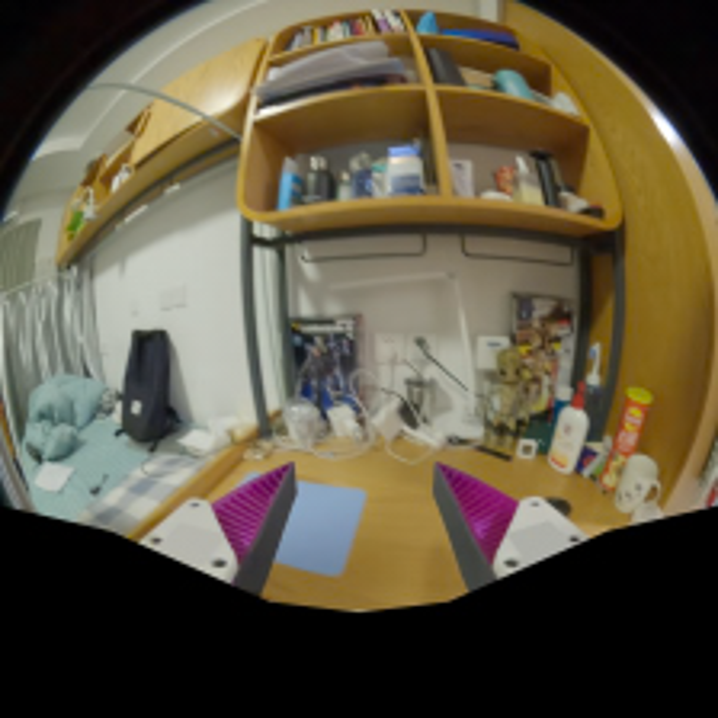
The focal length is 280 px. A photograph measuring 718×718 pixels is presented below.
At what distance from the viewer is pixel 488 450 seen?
1.963 feet

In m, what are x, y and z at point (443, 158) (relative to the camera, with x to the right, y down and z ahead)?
(0.153, -0.361, 0.395)

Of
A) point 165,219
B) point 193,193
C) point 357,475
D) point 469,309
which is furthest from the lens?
point 165,219

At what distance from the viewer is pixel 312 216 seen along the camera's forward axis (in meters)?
0.50

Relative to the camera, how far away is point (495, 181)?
1.704 ft

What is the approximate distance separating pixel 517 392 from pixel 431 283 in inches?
14.77

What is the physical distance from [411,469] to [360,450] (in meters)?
0.14

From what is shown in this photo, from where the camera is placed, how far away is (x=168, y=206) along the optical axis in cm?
85.1

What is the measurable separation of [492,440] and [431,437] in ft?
0.51

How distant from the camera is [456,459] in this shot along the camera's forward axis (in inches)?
23.01

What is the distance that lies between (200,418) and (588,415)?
1.38m

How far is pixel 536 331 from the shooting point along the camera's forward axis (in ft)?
2.03

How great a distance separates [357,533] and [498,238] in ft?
2.52

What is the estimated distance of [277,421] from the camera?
0.77 m

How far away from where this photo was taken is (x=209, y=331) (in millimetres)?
931

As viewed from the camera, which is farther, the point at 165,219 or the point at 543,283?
the point at 165,219

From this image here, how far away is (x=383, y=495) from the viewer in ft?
1.63

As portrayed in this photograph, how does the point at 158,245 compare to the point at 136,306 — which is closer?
the point at 158,245

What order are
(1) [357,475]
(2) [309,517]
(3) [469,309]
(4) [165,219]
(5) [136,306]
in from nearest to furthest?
1. (2) [309,517]
2. (1) [357,475]
3. (3) [469,309]
4. (4) [165,219]
5. (5) [136,306]

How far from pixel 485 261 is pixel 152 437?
1.34 m

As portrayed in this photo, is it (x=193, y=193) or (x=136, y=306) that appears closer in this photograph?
(x=193, y=193)

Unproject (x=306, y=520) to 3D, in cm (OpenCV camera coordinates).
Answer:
(-9.5, 28.9, 43.2)

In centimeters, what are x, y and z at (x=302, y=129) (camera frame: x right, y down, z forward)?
(-15.1, -60.7, 54.4)
